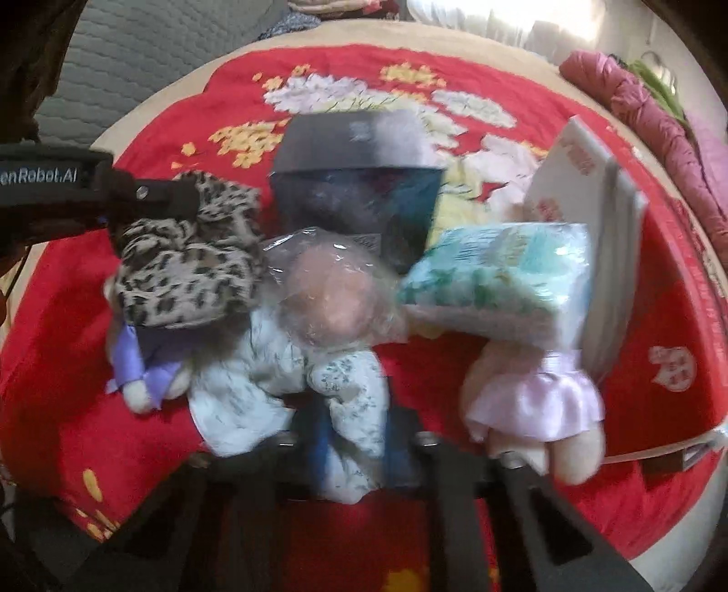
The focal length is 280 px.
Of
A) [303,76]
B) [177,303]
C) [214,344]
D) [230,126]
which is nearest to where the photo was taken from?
[177,303]

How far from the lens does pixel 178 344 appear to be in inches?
3.81

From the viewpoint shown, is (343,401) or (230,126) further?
(230,126)

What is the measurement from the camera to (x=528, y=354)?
9.2 cm

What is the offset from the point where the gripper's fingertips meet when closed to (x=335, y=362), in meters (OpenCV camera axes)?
(-0.010, -0.018, -0.028)

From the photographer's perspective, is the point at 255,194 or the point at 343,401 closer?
the point at 343,401

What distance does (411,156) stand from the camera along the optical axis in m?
0.10

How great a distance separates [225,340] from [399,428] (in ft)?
0.25

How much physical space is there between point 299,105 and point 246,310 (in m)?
0.30

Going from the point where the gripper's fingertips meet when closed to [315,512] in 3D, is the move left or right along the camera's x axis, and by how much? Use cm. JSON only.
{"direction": "left", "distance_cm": 1.8}

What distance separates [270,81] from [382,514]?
0.51 metres

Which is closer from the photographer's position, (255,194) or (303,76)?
(255,194)

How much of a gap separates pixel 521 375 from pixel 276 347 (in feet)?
0.30

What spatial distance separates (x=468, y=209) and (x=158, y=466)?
9.00 inches

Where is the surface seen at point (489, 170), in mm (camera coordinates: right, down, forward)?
(103, -111, 185)

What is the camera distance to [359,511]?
0.285 ft

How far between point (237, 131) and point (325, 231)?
0.20m

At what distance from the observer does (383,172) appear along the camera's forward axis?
10.2 centimetres

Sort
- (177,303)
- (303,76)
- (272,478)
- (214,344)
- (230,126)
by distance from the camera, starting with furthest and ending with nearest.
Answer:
(303,76)
(230,126)
(214,344)
(177,303)
(272,478)

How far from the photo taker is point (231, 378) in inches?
3.98

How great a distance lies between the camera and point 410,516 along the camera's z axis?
0.09 m

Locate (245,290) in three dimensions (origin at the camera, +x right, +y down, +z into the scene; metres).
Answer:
(-0.042, -0.008, 0.097)

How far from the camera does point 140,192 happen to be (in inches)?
3.36

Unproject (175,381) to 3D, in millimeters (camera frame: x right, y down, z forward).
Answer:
(-73, 28, 93)

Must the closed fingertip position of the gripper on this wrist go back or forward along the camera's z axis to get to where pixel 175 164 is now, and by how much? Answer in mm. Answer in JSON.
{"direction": "forward", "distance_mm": 69}

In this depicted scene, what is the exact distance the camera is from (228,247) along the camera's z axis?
10.4 centimetres

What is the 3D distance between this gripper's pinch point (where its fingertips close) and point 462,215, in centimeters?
12.5
